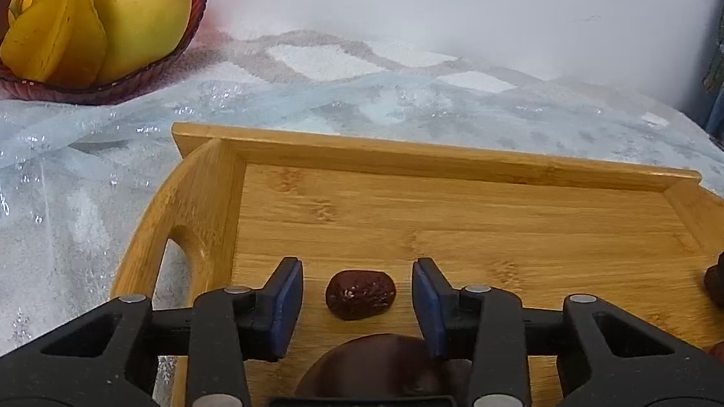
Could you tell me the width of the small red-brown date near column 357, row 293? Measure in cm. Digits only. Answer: 2.0
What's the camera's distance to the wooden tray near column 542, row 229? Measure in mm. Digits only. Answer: 261
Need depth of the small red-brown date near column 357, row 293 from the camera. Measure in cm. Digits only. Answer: 18.6
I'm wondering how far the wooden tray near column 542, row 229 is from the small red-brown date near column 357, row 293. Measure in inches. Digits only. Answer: 5.1
